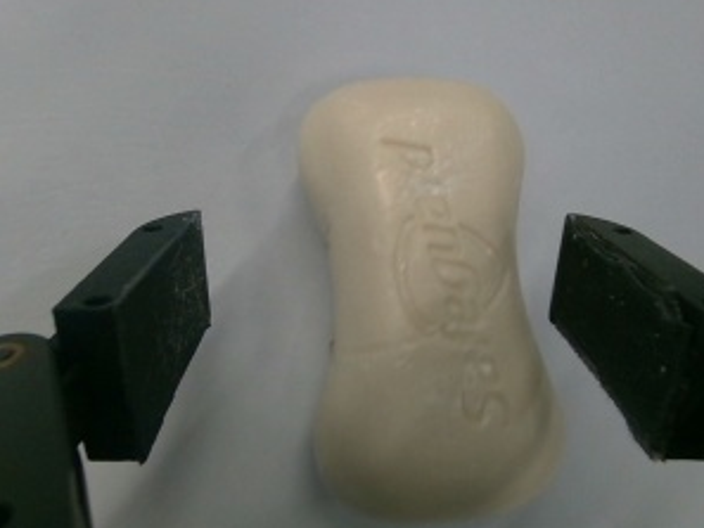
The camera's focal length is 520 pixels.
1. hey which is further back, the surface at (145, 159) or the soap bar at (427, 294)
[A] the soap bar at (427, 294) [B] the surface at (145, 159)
B
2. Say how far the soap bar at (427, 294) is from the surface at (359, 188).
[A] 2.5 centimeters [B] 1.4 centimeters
A
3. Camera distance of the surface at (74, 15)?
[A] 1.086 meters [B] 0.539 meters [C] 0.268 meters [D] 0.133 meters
D
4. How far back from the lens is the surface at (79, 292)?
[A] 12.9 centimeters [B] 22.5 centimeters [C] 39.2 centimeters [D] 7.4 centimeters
D
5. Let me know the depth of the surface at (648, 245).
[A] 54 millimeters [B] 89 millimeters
B
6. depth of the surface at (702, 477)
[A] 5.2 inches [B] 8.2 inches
A
